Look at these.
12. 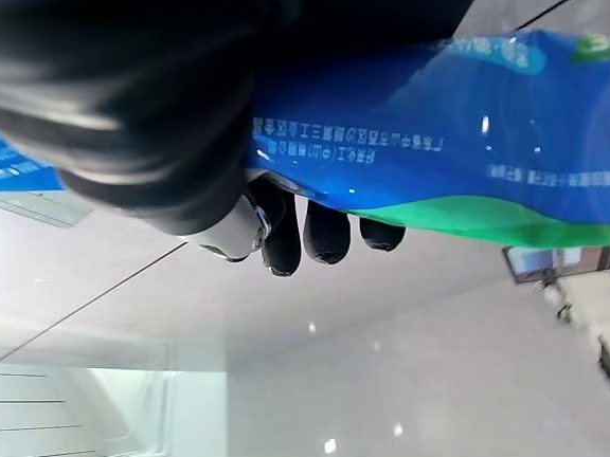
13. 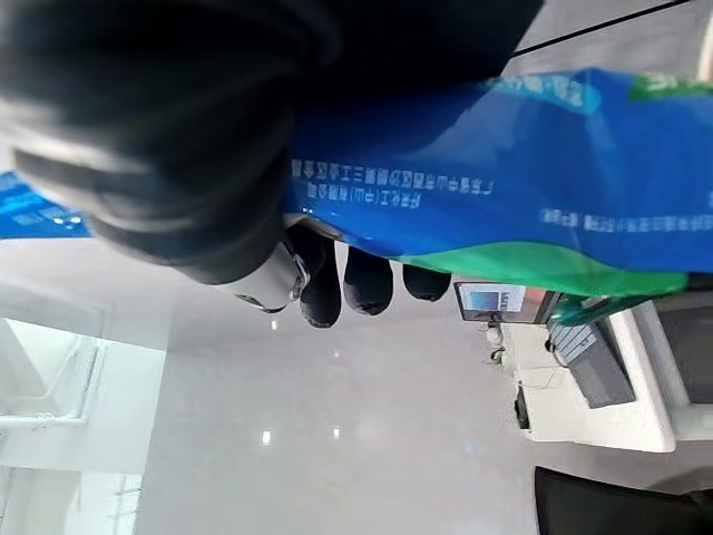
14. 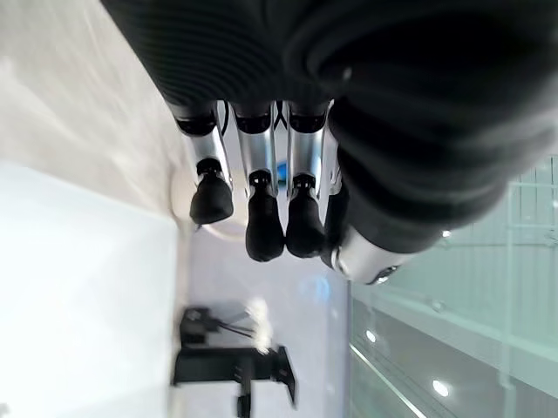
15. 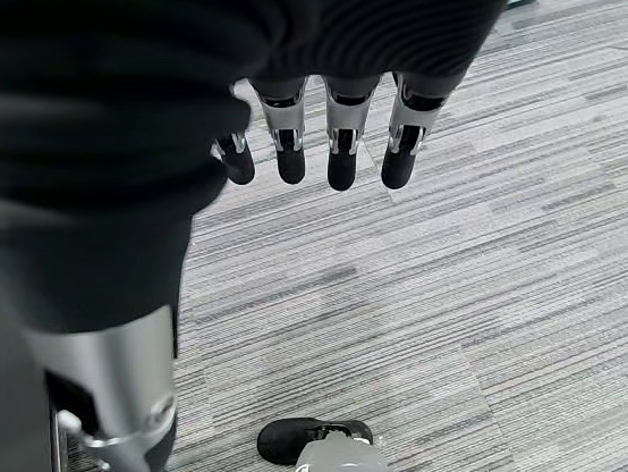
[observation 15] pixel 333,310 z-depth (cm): 64.7
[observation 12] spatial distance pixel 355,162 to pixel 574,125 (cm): 5.3
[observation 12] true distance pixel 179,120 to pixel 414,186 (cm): 6.1
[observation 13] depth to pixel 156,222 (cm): 6.7
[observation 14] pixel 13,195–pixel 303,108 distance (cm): 18.4
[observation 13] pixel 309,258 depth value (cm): 11.6
